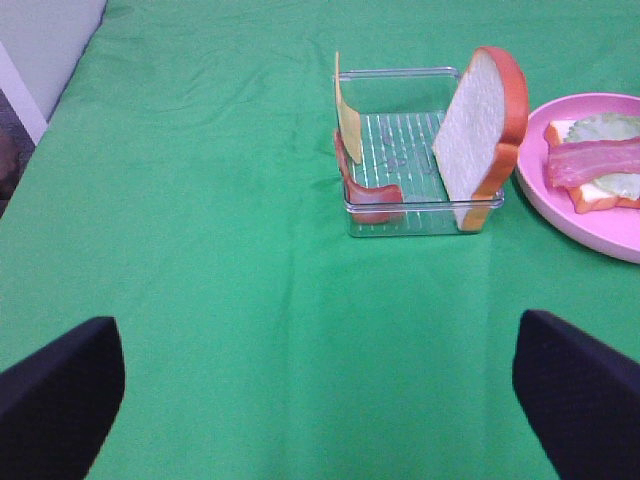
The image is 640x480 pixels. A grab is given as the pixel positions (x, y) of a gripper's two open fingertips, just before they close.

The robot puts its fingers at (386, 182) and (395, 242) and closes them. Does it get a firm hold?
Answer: Yes

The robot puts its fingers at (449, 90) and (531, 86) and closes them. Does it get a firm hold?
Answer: Yes

